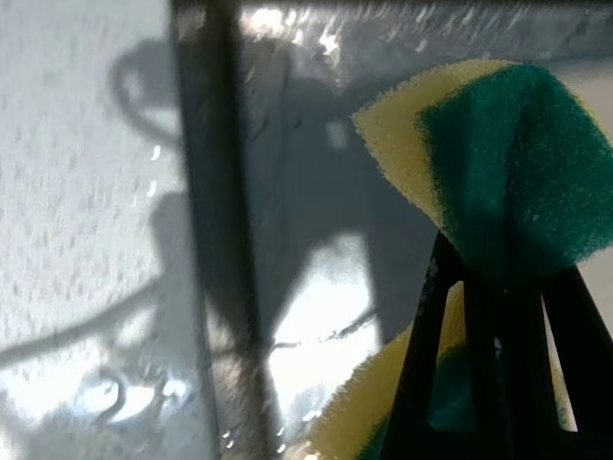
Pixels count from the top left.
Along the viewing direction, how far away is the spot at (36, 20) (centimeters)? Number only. 30.3
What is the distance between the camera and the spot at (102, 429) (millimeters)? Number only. 293
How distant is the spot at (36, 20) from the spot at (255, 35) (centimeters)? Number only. 24.5
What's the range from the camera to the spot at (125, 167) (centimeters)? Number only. 30.0
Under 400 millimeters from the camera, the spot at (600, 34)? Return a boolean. false
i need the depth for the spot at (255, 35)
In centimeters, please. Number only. 52.7
